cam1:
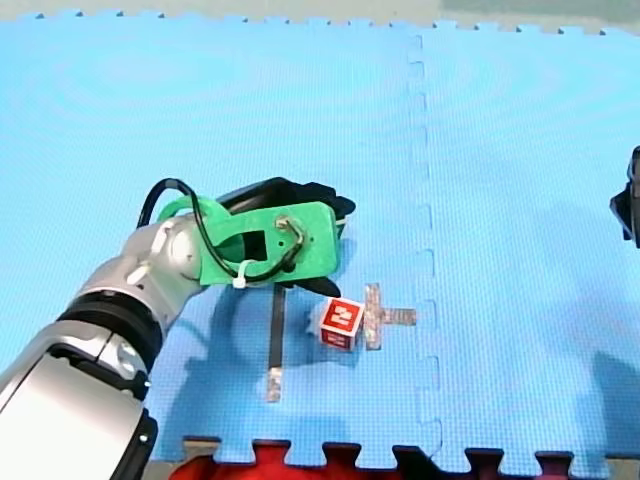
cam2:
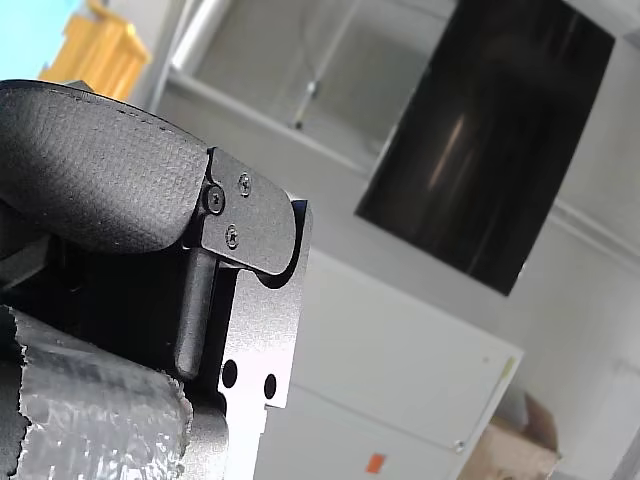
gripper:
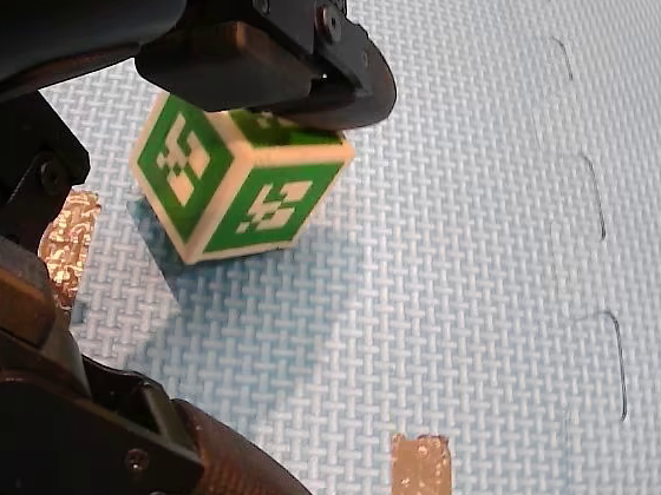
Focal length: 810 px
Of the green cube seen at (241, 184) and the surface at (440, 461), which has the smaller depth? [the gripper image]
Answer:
The green cube seen at (241, 184)
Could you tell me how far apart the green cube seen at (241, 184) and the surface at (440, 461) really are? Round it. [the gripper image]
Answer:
About 3 inches
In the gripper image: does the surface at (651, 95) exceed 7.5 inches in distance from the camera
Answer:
Yes
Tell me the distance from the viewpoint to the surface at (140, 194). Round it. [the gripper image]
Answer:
About 8 inches
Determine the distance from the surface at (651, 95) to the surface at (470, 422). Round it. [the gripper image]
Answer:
About 6 inches
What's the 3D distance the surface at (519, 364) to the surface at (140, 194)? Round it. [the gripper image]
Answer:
About 4 inches
